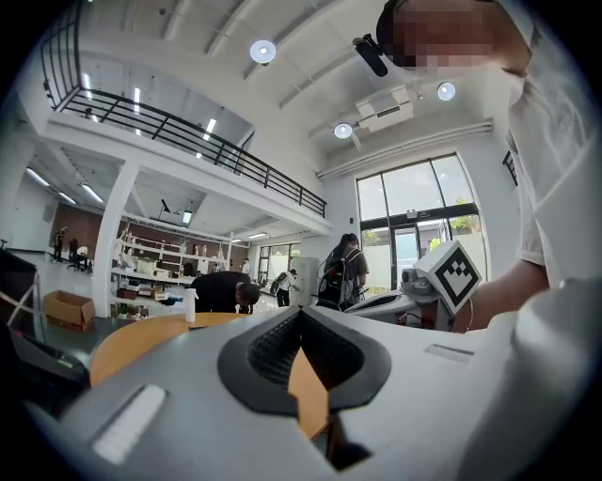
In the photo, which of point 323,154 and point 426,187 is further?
point 323,154

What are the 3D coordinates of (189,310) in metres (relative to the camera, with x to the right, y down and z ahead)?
(-0.640, 0.415, 0.638)

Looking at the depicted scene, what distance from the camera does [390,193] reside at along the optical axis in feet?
13.15

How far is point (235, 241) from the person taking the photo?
20.369 ft

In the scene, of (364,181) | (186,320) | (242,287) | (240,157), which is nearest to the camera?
(186,320)

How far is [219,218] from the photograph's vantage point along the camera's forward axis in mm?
4295

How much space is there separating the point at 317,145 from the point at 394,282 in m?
5.43

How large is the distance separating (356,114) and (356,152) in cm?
136.5

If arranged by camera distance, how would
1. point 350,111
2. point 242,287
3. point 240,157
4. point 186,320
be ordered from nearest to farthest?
point 186,320, point 242,287, point 240,157, point 350,111

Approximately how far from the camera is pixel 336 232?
4785 millimetres

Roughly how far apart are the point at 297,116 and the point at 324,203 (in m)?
3.18

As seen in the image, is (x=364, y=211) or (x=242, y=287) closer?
(x=242, y=287)

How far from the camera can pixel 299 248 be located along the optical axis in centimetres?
588.7

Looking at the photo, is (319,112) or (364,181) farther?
(364,181)

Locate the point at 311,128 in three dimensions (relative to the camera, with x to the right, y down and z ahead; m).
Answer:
(0.368, -3.889, 4.255)

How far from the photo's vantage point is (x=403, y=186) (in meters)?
3.77

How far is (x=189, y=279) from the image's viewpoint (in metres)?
2.00

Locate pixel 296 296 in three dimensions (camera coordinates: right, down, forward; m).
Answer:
(-0.164, 2.072, 4.841)

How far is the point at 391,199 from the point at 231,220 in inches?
205.96

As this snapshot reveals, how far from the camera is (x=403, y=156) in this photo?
3543 mm

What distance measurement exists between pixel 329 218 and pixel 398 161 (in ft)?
9.95

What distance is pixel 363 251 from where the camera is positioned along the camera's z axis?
428.5 cm

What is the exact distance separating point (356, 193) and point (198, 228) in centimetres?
641.6
